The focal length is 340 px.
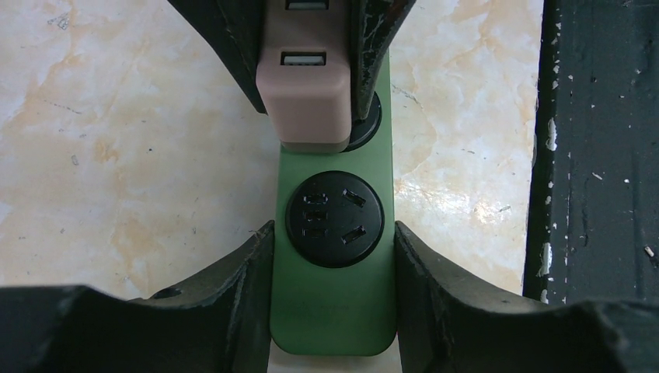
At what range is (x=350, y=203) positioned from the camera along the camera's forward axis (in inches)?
4.92

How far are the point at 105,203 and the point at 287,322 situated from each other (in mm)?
108

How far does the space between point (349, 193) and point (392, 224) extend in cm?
2.0

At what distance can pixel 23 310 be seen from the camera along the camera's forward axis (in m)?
0.032

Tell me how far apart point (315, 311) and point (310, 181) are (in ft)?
0.154

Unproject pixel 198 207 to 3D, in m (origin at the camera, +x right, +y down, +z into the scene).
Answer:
(-0.064, 0.010, 0.157)

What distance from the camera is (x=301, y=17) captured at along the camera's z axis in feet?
0.302

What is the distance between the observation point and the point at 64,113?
170 mm

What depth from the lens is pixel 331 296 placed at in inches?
4.66

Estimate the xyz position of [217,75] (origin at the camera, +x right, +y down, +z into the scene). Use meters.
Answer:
(-0.062, -0.059, 0.178)

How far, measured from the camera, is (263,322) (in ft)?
0.340

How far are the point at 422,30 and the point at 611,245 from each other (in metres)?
0.144

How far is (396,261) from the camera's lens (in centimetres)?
12.0

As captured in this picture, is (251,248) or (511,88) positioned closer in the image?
(251,248)

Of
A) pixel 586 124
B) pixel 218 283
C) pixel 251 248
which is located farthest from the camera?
pixel 586 124

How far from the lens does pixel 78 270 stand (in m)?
0.148

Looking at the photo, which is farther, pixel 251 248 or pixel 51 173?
pixel 51 173

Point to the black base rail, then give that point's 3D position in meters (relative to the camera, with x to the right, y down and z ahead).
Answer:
(598, 148), at (0.133, -0.019, 0.167)
